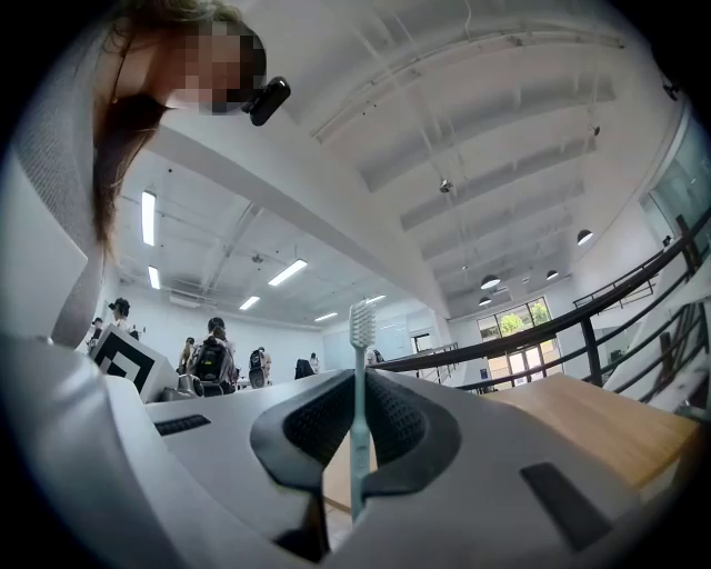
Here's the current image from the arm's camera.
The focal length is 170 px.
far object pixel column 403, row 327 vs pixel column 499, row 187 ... pixel column 403, row 327
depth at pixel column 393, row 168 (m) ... 2.50
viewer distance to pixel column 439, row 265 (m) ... 5.71
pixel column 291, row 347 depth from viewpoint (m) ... 7.10
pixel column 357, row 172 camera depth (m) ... 2.55
